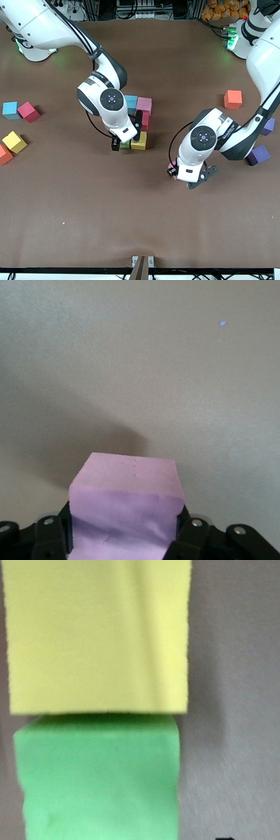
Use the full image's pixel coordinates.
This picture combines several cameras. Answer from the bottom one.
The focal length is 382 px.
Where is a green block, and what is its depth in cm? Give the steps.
Location: (99, 797)
Opposite edges: (23, 796), (177, 798)
Span in the image = √((177 − 23)² + (798 − 796)²) = 154 px
True span ≈ 5.5 cm
Distance = focal length × true span ÷ span in the image = 382 × 5.5 ÷ 154 = 13.6 cm
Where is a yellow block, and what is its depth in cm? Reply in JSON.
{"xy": [98, 626], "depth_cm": 12.5}
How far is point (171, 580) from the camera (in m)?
0.123
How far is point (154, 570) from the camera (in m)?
0.122
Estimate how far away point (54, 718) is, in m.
0.148
